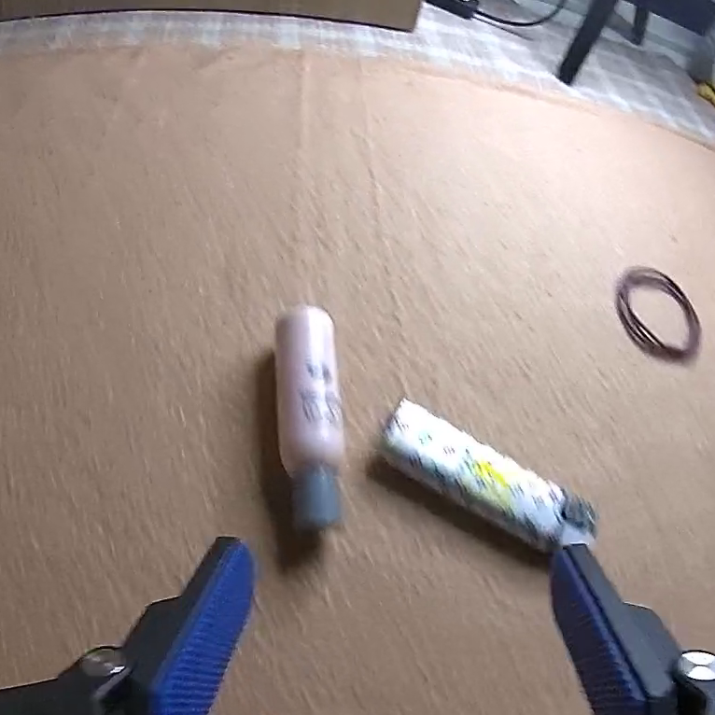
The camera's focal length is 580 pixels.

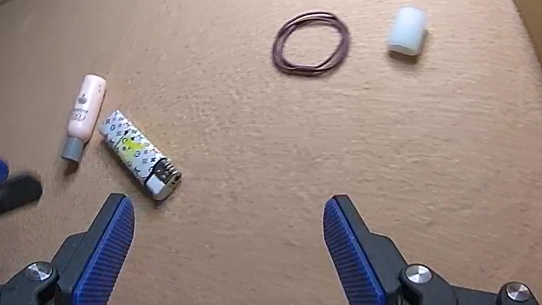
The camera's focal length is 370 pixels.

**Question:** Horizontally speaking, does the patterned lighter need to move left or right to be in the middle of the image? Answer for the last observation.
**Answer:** right

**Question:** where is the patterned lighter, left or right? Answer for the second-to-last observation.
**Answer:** right

